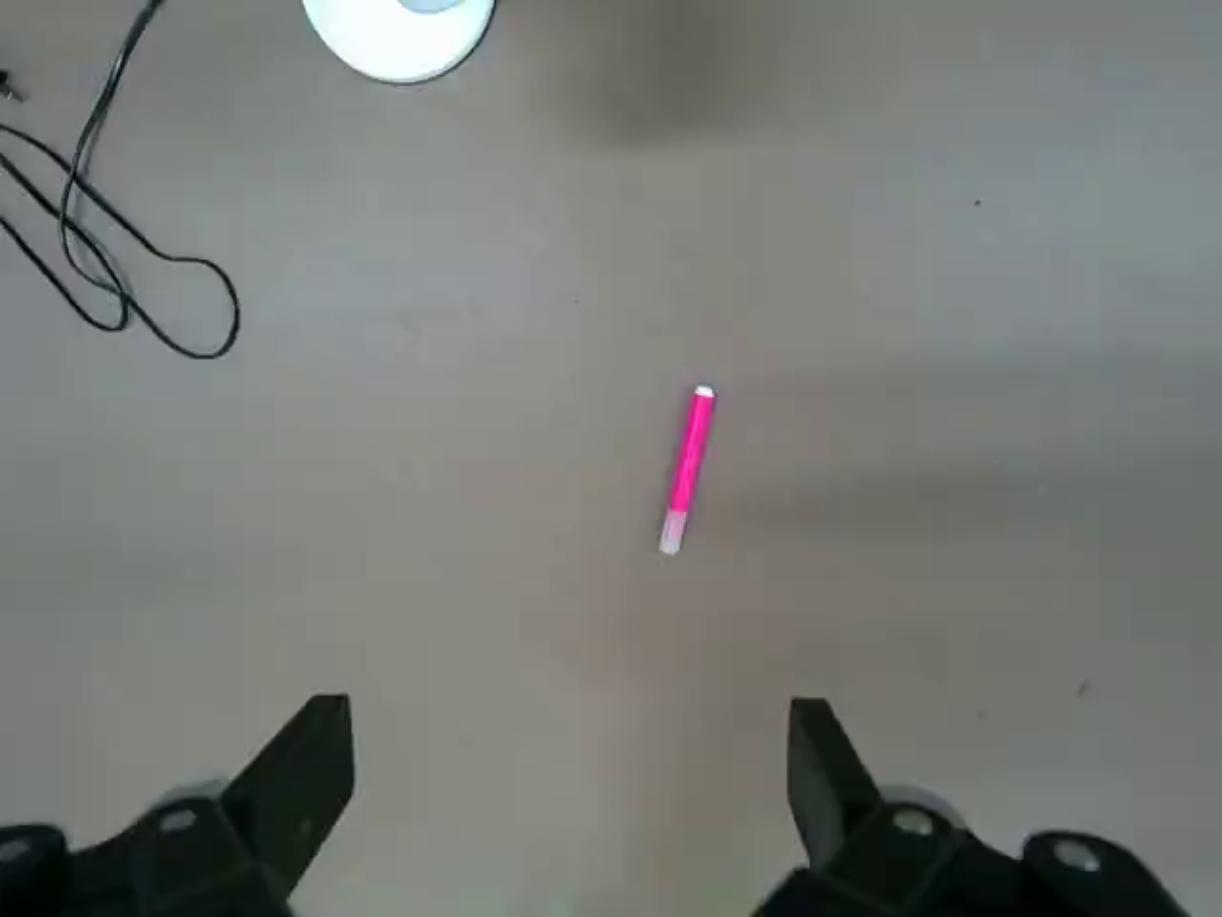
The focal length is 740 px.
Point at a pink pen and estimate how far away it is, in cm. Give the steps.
Position in the image: (684, 469)
Opposite edges: (668, 552), (707, 387)
Apparent span = √((707 − 668)² + (552 − 387)²) = 170 px
True span ≈ 13.2 cm
Depth = focal length × true span / apparent span = 740 × 13.2 / 170 = 57.5 cm
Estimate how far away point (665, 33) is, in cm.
52.0
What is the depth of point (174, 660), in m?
0.625
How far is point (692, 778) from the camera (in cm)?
62.6
